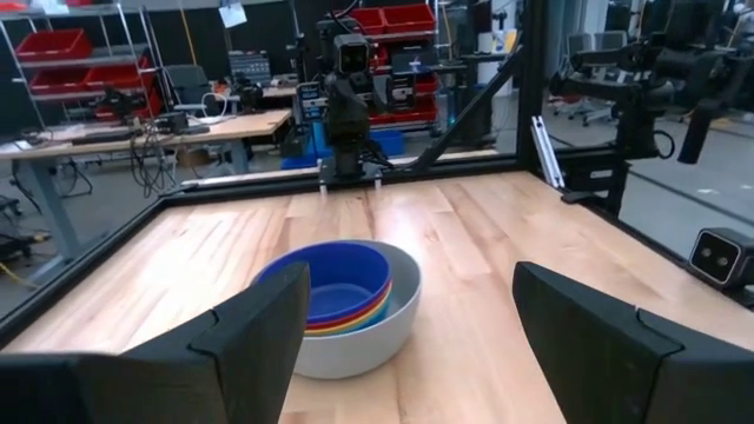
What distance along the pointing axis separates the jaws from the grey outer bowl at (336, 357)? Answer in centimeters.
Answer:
About 13.8 centimeters
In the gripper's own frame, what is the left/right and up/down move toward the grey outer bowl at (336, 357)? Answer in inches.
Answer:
Left 1.7 inches / down 5.7 inches
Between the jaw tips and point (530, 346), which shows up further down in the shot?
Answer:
Point (530, 346)
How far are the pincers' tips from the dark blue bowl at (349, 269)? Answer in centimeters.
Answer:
About 28.6 centimeters
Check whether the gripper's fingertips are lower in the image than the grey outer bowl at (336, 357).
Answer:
No
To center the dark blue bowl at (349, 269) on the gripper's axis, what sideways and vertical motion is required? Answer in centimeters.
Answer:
Left 4.3 centimeters / down 12.9 centimeters
